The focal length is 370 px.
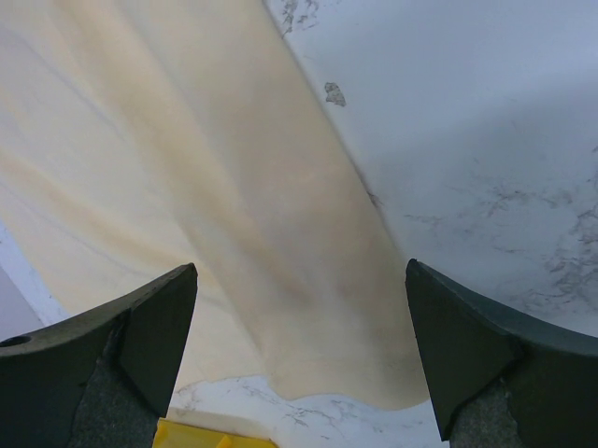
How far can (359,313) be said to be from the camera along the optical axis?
0.637 ft

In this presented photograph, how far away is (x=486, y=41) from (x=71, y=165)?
0.939ft

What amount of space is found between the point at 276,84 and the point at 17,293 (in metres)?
0.542

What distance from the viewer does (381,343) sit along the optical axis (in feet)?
0.644

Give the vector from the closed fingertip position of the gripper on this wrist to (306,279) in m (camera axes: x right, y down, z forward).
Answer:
(0.003, 0.012, 0.054)

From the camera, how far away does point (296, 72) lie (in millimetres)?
150

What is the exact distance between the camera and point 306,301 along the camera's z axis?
21.1 cm

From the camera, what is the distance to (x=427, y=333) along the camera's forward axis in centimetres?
12.4

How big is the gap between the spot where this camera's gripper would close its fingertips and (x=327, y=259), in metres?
0.041

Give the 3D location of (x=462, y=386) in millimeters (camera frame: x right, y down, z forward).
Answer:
(42, 43, 97)

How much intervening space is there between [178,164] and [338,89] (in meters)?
0.111

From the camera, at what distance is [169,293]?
0.120 meters

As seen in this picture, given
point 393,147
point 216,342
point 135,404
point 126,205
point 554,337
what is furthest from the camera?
point 216,342

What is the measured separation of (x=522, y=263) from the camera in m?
0.139

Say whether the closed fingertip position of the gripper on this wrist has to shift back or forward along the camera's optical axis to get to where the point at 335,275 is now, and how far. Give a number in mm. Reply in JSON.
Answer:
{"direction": "forward", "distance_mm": 42}

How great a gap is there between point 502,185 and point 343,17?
0.273 feet

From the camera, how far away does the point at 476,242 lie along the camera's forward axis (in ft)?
0.473

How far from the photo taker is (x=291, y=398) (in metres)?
0.269

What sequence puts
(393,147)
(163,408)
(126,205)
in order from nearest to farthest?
(163,408)
(393,147)
(126,205)

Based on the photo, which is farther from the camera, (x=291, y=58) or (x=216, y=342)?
(x=216, y=342)

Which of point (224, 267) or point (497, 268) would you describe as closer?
point (497, 268)

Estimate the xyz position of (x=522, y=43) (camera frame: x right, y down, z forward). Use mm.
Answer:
(66, -55, 109)

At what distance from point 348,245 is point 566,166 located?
0.303ft

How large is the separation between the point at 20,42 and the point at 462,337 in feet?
0.991

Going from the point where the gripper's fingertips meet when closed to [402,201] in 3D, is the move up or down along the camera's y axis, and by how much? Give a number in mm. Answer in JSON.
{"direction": "up", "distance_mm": 29}

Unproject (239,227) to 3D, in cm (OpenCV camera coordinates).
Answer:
(-3.7, 0.1, 21.0)

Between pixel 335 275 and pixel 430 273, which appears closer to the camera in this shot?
pixel 430 273
